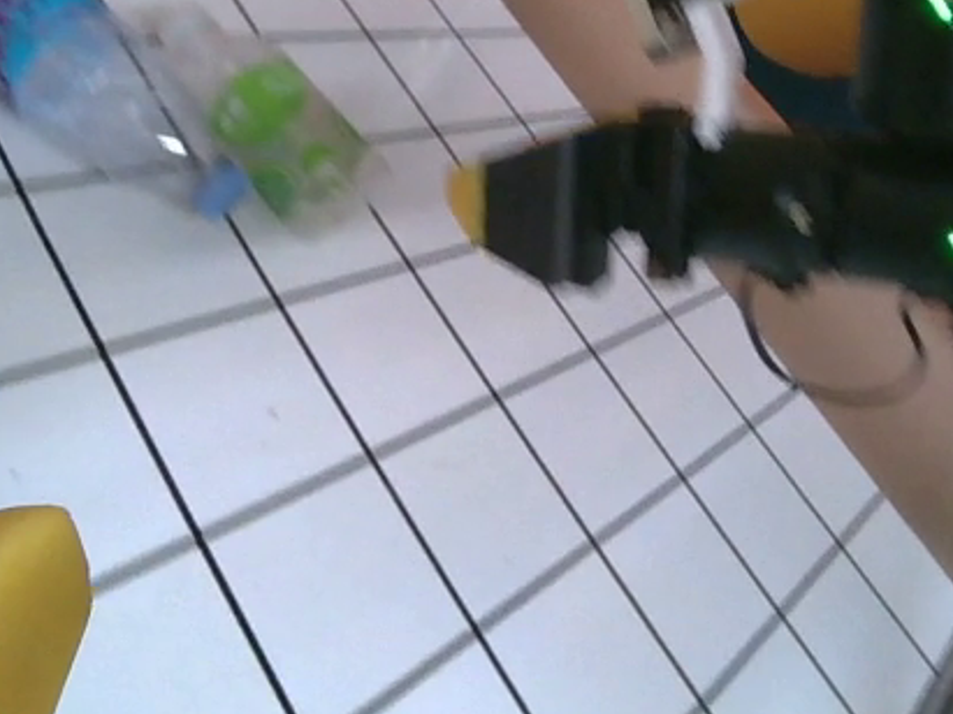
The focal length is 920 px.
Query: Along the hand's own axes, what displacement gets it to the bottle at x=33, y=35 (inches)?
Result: 9.5 inches left; 1.7 inches down; 14.4 inches forward
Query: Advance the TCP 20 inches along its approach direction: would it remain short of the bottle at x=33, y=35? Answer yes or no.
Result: No
